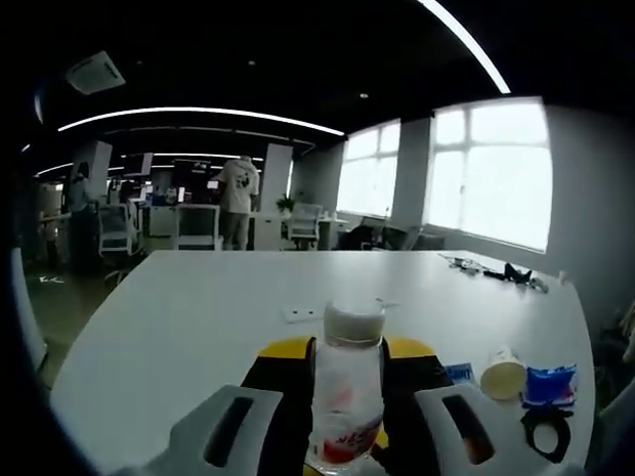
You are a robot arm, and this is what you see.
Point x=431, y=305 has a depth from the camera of 51 centimeters.
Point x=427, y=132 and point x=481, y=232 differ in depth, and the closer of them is point x=481, y=232.
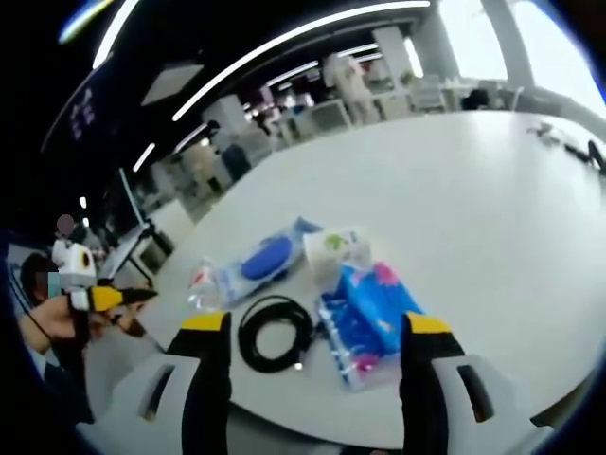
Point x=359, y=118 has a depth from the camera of 235 centimeters.
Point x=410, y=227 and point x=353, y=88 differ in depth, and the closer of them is point x=410, y=227.
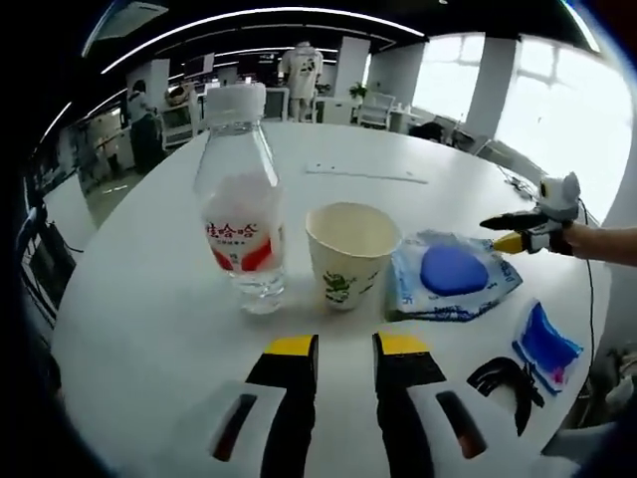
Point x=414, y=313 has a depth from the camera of 19 centimeters.
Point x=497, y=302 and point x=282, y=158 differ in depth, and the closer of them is point x=497, y=302.
